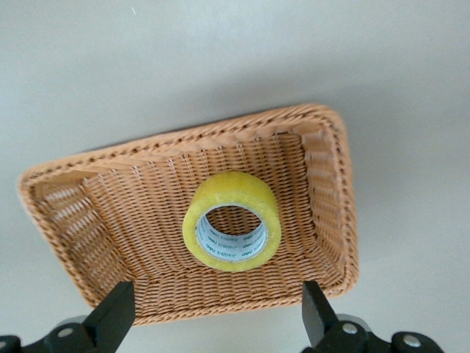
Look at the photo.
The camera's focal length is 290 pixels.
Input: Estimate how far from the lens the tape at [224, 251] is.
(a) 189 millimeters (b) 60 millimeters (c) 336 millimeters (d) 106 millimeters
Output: (c)
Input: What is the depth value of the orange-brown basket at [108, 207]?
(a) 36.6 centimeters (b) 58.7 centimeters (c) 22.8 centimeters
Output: (a)
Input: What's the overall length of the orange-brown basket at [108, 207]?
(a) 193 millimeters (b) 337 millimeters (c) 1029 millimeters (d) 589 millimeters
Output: (b)
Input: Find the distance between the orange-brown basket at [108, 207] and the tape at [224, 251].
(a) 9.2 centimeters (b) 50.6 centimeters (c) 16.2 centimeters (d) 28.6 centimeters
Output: (c)
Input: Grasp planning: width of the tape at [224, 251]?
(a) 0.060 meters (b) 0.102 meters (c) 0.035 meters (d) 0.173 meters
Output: (b)
